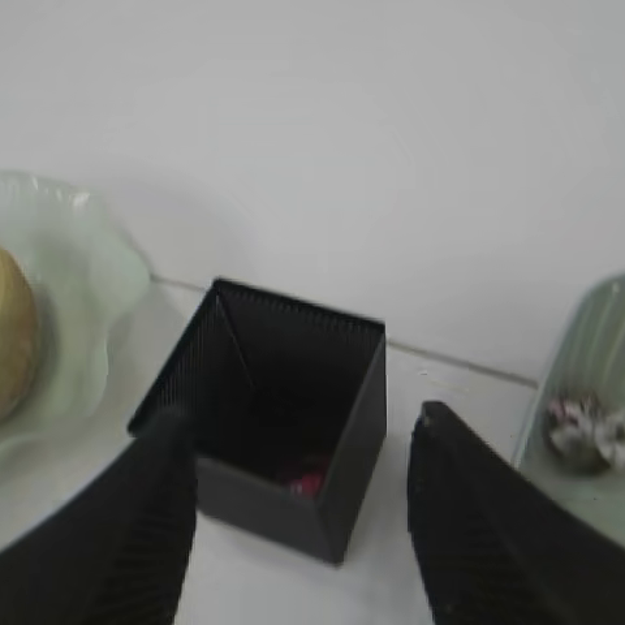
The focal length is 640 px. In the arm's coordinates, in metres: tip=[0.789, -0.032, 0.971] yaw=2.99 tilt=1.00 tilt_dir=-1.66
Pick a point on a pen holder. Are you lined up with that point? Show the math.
Pen holder: at (347, 443)
Where the gripper would land if lowered straight down: (337, 578)
Error right in the image ≈ 0.009 m
Error up in the image ≈ 0.029 m
Image right, in the arm's axes = (cos(yaw), sin(yaw)) = (cos(2.99), sin(2.99)) = (-0.989, 0.151)
Image up, in the arm's axes = (-sin(yaw), cos(yaw)) = (-0.151, -0.989)
Move = error right × image right + error up × image up = 0.009 × (-0.989, 0.151) + 0.029 × (-0.151, -0.989) = (-0.013, -0.027) m
New position = tip + move = (0.789, -0.032) + (-0.013, -0.027) = (0.776, -0.059) m
Distance to move = √((-0.013)² + (-0.027)²) = 0.030 m
Lined up (within 0.02 m)? 0.030 ≥ 0.02, so no
